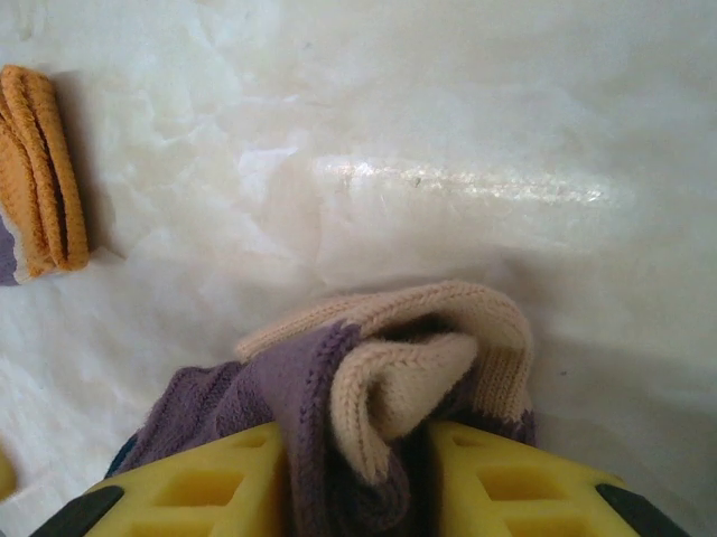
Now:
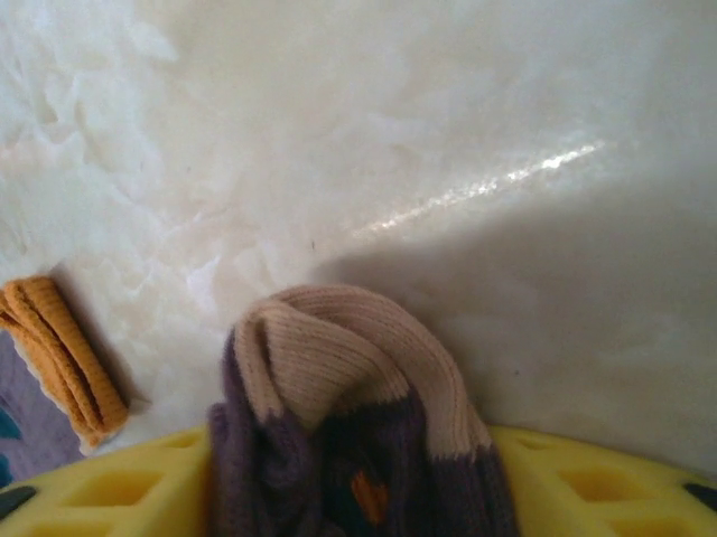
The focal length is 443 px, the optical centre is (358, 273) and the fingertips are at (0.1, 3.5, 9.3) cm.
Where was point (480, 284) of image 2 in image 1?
[574, 285]
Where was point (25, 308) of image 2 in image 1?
[22, 103]
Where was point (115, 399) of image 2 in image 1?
[84, 240]
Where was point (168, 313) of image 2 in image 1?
[197, 179]
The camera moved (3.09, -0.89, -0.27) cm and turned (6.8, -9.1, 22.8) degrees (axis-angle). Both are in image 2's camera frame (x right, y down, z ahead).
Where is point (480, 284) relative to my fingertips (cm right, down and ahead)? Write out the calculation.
Match in image 1: (574, 285)
Lens distortion: small
Corrected for the turn = (574, 285) rotated by (-6.8, 9.1, -22.8) degrees = (664, 232)
Shift in x = 664 - 480 = 184 px
Pixels from centre = 664 - 358 = 306 px
Depth = (focal length × move right - pixels from centre × move ahead) / shift = (443 × 3.09 - 306 × (-0.27)) / 184 = (1368.87 - (-82.62)) / 184 = 1451.49 / 184 = 7.9 cm
Right of the camera = (x - centre x) × depth / focal length = (480 - 358) × 7.9 / 443 = 2.2 cm
Down from the camera = (y - centre y) × depth / focal length = (284 - 273) × 7.9 / 443 = 0.2 cm
From the fingertips = (right, down, depth) - fingertips = (2.2, 0.2, 7.9) - (0.1, 3.5, 9.3) = (2.1, -3.3, -1.4) cm
If I closed now, would that point be between the fingertips? no
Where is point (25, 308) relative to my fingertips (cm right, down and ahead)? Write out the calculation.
Match in image 1: (22, 103)
Lens distortion: small
Corrected for the turn = (22, 103) rotated by (-6.8, 9.1, -22.8) degrees = (102, 285)
Shift in x = 102 - 25 = 77 px
Pixels from centre = 102 - 358 = -256 px
Depth = (focal length × move right - pixels from centre × move ahead) / shift = (443 × 3.09 - (-256) × (-0.27)) / 77 = (1368.87 - 69.12) / 77 = 1299.75 / 77 = 16.9 cm
Right of the camera ≈ -12.9 cm
Down from the camera ≈ 1.4 cm
From the fingertips = (right, down, depth) - fingertips = (-12.9, 1.4, 16.9) - (0.1, 3.5, 9.3) = (-13.0, -2.1, 7.6) cm
If I closed now, would that point be between the fingertips? no
